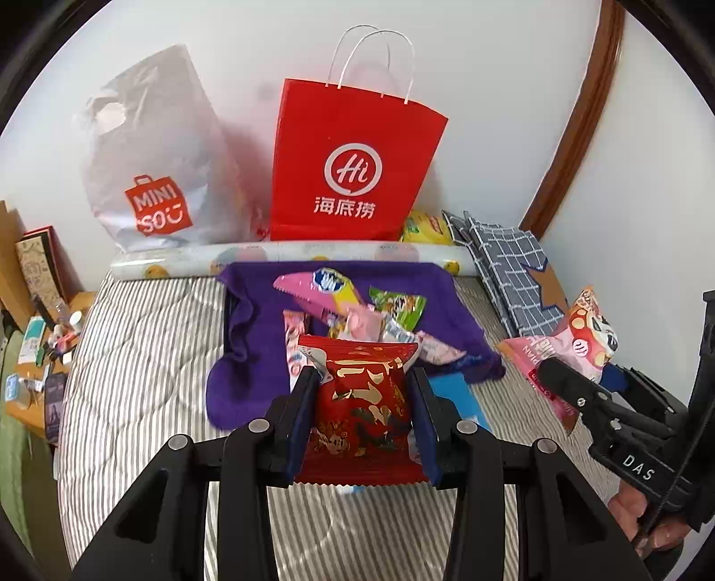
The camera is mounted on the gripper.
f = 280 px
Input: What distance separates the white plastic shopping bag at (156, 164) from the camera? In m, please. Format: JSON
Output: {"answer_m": 0.225}
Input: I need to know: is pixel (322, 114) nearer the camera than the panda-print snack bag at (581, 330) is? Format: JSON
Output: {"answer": false}
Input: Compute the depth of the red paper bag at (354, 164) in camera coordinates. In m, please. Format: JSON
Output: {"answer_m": 0.358}
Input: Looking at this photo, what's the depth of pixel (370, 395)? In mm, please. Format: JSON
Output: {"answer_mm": 100}
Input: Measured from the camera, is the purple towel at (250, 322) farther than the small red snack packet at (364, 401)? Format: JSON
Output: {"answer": true}
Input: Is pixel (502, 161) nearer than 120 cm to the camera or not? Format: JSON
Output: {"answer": true}
